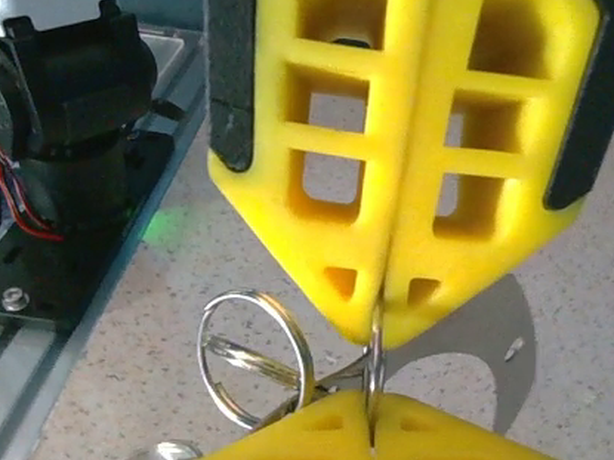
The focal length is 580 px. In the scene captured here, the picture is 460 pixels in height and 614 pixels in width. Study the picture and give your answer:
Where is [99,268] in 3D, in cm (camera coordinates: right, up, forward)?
(-12.9, -2.4, 38.0)

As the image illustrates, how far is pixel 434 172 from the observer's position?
0.240ft

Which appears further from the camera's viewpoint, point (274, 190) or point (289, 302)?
point (289, 302)

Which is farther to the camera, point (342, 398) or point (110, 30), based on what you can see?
point (110, 30)

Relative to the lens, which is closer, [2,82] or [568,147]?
[568,147]

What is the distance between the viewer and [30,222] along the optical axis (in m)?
0.397

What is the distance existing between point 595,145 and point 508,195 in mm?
13

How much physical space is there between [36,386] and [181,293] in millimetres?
94

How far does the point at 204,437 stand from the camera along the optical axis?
0.309 meters

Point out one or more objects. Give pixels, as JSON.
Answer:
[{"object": "keyring", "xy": [373, 366]}]

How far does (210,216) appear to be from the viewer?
435mm

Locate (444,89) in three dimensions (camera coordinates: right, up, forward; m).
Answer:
(0.017, 0.017, 0.068)

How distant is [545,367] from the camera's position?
0.353m

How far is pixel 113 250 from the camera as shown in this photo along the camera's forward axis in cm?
39.3

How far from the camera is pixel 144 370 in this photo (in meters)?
0.336

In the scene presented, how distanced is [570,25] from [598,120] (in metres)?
0.012

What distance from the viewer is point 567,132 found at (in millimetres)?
69

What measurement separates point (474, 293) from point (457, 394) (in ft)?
0.904
